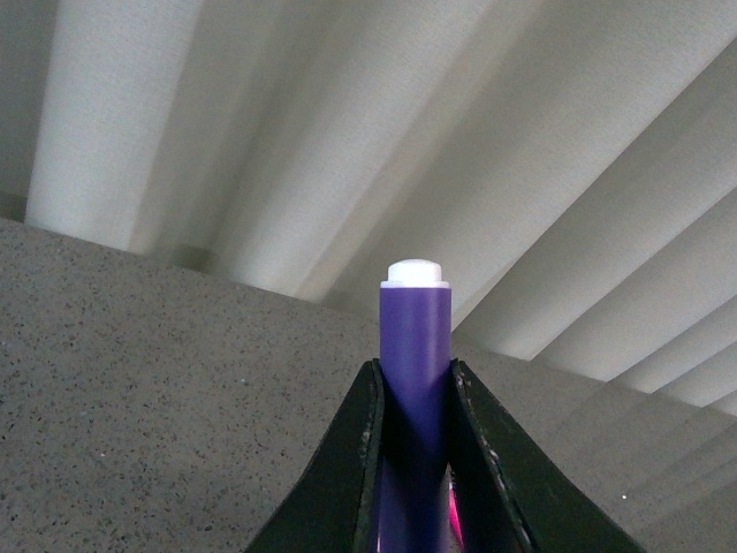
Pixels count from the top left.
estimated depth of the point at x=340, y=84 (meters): 0.303
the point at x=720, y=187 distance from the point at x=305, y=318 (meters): 0.381
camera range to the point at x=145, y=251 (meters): 0.355
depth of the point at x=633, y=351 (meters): 0.577
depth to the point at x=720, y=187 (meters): 0.400
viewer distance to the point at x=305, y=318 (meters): 0.397
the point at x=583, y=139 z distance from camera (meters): 0.345
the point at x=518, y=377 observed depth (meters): 0.523
